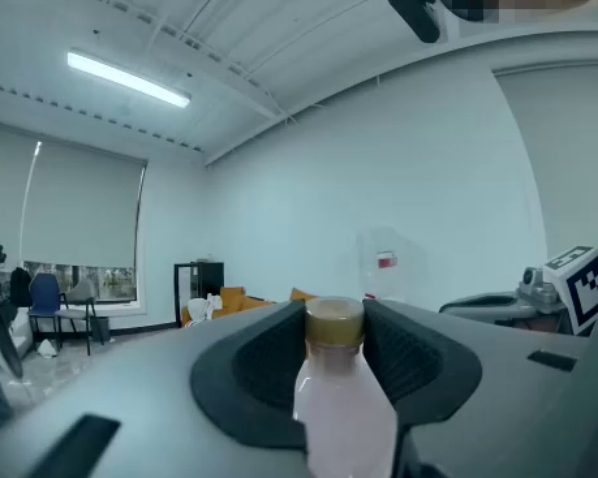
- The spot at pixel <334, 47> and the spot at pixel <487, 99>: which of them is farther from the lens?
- the spot at pixel <334, 47>
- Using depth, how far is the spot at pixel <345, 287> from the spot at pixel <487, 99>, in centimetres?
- 197 centimetres
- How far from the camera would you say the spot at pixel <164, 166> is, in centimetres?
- 294 centimetres
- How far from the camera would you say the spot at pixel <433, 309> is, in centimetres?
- 120 centimetres
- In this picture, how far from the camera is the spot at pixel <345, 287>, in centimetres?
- 168 centimetres
